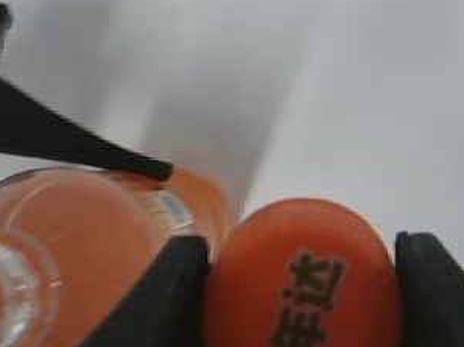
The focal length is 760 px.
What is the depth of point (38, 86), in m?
0.40
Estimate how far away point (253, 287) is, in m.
0.10
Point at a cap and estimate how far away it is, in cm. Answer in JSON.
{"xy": [302, 307], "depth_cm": 10.2}
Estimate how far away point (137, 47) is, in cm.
40.2
